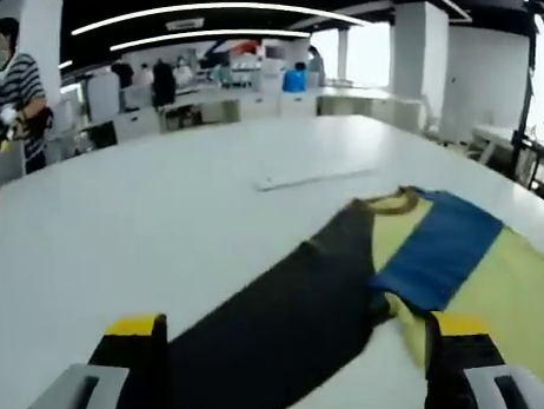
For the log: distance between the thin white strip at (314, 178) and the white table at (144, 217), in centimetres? 32.3 cm.
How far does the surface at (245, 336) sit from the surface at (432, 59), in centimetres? 450.2 cm.
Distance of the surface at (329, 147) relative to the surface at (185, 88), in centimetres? 550.2 cm.
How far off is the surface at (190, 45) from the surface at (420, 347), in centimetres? 645.7 cm.
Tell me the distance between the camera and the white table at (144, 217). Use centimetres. 37.7 cm.
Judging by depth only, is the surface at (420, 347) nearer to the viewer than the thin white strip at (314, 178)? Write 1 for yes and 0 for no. 1
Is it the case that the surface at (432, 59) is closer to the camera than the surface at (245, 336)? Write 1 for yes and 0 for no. 0
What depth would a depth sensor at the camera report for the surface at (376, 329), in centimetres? 19.7 cm.
